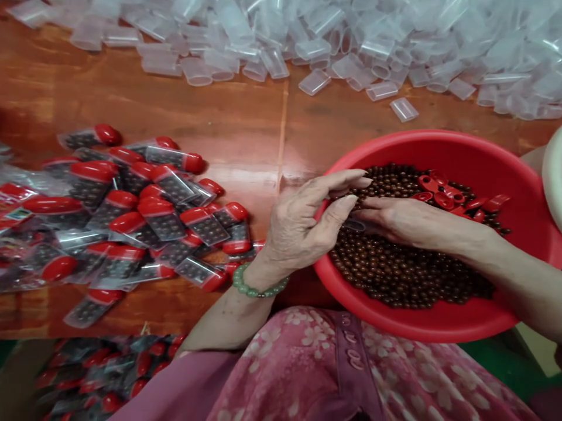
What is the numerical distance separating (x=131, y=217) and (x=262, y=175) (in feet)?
0.612

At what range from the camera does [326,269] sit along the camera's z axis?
0.192m

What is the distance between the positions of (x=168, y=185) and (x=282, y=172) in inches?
6.41

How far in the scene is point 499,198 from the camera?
22.1cm

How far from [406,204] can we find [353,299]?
14.8 cm

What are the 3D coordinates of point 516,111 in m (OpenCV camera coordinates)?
(0.481, -0.270, 0.309)

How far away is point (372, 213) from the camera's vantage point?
0.213 meters

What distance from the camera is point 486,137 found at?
315mm

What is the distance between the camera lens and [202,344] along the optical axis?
0.744 ft

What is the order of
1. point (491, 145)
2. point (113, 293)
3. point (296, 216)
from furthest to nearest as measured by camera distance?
point (113, 293) → point (491, 145) → point (296, 216)

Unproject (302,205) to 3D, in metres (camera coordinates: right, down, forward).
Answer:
(0.016, -0.005, 0.140)

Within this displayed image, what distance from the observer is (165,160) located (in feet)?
1.068

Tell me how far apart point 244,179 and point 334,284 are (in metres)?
0.250

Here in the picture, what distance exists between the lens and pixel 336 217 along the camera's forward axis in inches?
5.91

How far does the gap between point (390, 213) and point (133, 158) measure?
361mm

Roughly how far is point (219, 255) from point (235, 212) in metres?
0.098

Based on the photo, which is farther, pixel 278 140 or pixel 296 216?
pixel 278 140

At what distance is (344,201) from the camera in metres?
0.150

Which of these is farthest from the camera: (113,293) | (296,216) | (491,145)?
(113,293)

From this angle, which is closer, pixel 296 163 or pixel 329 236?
pixel 329 236

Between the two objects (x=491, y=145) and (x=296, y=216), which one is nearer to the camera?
(x=296, y=216)

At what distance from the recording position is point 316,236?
5.64 inches

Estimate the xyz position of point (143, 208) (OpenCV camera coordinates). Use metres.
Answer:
(-0.169, -0.003, 0.272)
